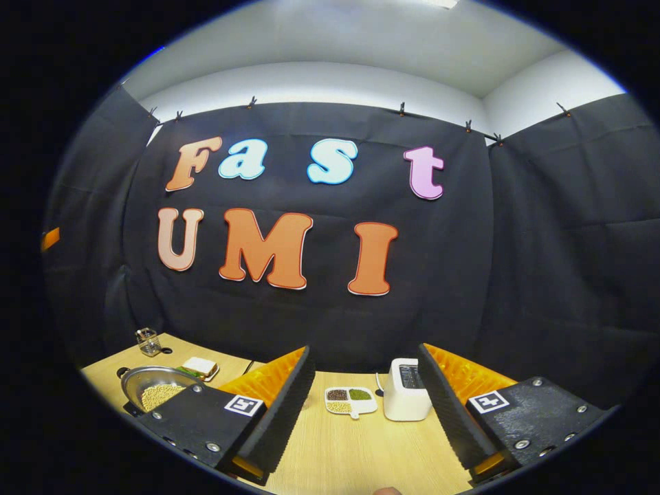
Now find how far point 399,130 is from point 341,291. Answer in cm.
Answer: approximately 84.4 cm
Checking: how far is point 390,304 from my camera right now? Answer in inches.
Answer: approximately 31.1 in
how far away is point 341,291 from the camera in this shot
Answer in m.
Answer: approximately 0.804 m
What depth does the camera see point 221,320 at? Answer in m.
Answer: approximately 0.779 m
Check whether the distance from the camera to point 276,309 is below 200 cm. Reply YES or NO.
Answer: YES
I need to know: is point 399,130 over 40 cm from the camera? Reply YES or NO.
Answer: YES
